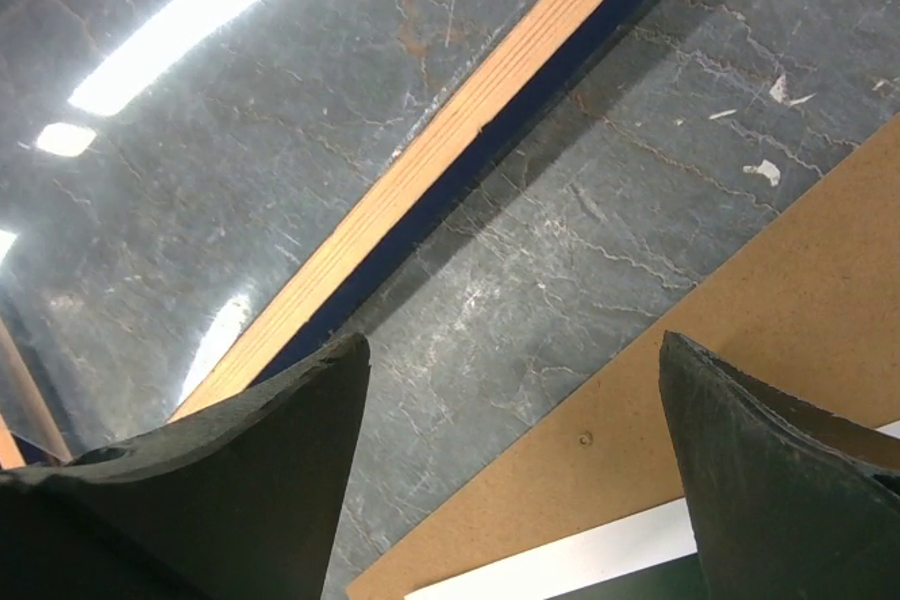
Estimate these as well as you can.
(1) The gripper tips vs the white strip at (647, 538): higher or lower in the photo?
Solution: The gripper tips are higher in the photo.
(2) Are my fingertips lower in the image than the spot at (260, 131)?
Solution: Yes.
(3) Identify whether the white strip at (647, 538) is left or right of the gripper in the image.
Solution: It's right for the white strip at (647, 538).
